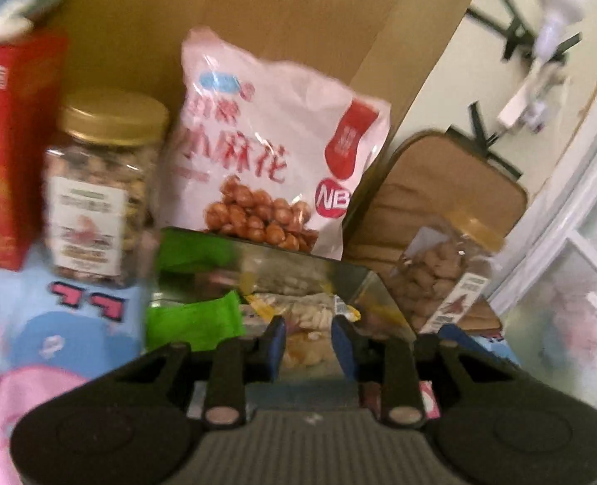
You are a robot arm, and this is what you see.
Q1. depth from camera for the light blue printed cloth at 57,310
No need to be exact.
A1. About 19 centimeters.

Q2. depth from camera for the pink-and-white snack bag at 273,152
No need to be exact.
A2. About 26 centimeters.

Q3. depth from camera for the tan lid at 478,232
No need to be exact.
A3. About 29 centimeters.

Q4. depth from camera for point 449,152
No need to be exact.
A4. About 37 centimeters.

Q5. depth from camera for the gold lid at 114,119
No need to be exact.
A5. About 17 centimeters.

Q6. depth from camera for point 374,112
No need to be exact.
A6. About 32 centimeters.

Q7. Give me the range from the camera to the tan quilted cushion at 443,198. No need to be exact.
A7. About 41 centimeters.

